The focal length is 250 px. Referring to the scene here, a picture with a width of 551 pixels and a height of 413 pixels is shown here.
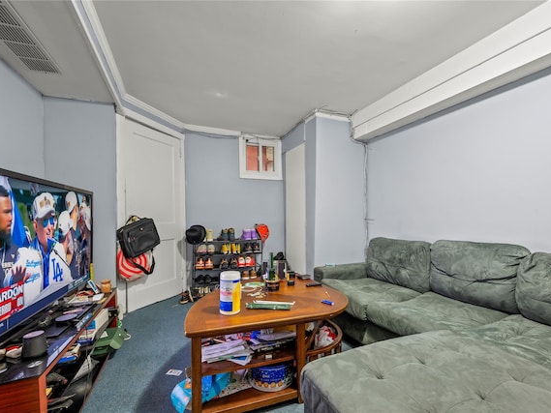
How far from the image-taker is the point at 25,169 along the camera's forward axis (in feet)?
6.95

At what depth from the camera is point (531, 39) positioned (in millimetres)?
1571

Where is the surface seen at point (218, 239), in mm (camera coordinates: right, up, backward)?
(-811, -472, -3655)

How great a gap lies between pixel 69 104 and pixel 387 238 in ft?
11.5

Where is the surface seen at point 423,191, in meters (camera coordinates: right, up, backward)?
(1.51, 0.15, -2.52)

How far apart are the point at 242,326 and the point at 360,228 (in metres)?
2.37

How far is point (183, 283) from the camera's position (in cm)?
365

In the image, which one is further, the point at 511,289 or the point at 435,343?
the point at 511,289

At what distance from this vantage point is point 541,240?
1.69 meters

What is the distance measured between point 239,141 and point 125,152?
1.66 meters

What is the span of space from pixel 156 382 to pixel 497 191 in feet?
9.34

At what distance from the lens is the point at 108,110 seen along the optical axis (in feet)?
8.52

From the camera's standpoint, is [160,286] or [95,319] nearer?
[95,319]

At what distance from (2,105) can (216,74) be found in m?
1.55

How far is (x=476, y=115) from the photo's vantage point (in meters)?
2.07

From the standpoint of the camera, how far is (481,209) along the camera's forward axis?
2040 mm

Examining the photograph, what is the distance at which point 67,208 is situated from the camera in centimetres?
165

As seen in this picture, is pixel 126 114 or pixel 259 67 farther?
pixel 126 114

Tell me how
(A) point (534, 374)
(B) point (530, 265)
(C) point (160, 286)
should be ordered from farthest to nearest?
(C) point (160, 286) > (B) point (530, 265) > (A) point (534, 374)

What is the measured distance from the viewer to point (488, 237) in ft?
6.56

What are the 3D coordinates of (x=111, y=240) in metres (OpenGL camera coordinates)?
(-1.65, -0.34, -2.62)

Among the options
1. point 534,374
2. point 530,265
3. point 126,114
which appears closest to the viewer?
point 534,374

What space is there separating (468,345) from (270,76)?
2.44 metres
